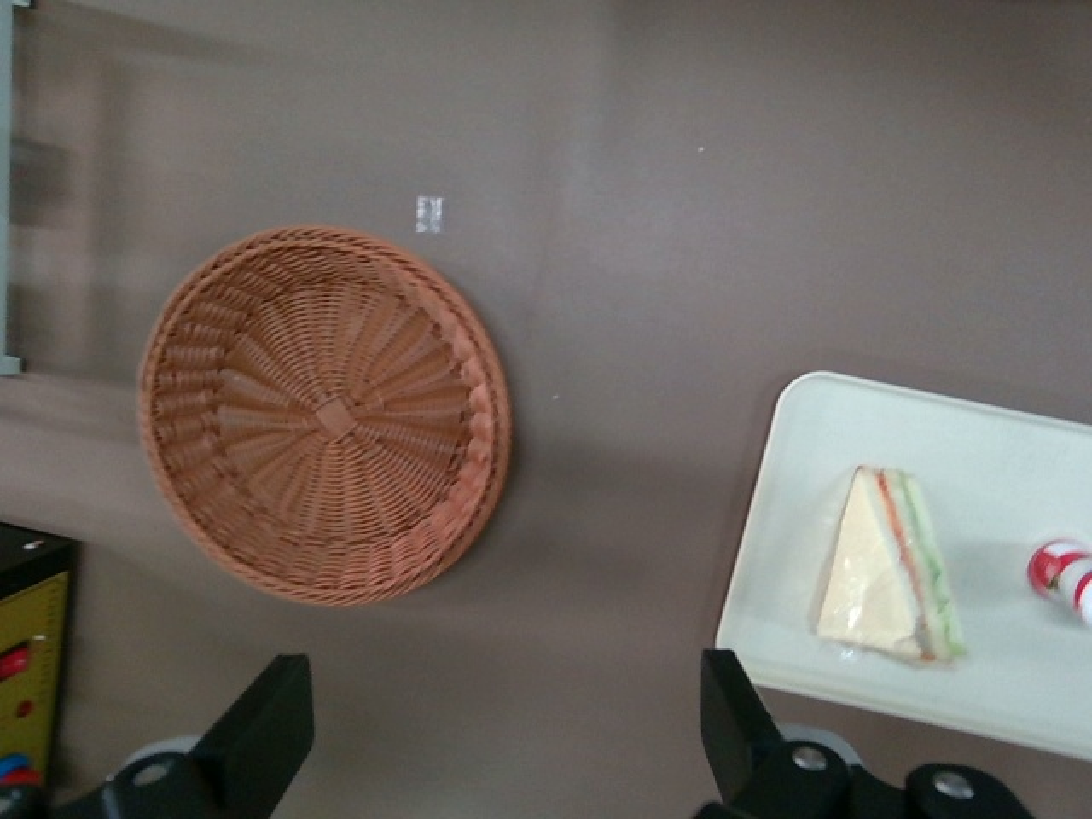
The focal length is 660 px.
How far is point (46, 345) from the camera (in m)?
0.58
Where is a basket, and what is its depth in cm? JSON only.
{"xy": [325, 417], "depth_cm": 54.9}
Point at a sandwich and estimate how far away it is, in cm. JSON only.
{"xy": [888, 572], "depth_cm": 48.4}
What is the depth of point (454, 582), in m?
0.57
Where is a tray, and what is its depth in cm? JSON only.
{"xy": [990, 463], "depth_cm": 52.0}
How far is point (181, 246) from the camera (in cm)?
55.3
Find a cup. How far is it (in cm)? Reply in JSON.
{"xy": [1062, 572], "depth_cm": 49.0}
